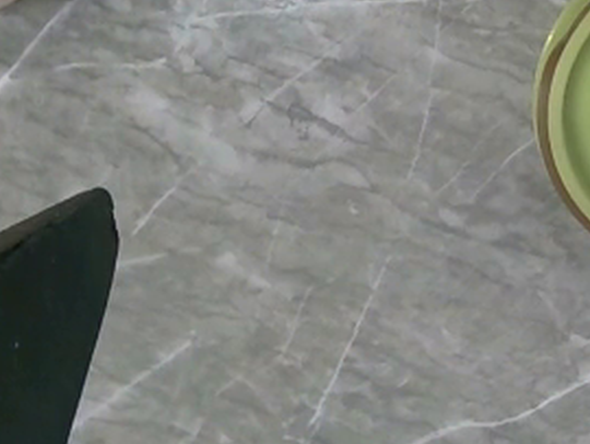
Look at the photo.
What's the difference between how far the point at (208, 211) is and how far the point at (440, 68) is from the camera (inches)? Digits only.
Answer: 2
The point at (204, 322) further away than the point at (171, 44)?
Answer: yes
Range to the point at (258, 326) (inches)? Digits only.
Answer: 14
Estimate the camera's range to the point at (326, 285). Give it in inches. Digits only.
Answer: 13
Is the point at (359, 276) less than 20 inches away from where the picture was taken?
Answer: yes
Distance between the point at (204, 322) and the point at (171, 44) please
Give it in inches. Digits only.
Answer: 5
